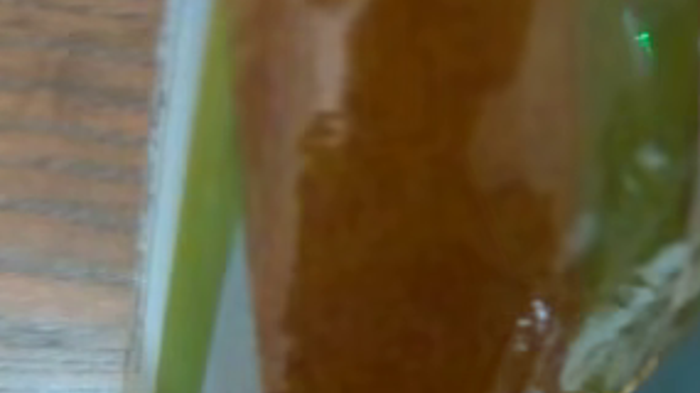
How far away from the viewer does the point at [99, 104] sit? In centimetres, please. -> 21.4
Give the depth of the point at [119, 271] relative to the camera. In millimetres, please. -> 215
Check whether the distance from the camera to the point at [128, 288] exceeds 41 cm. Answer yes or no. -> no
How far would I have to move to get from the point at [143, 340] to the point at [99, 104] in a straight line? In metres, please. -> 0.065
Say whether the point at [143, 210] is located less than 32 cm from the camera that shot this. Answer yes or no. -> yes
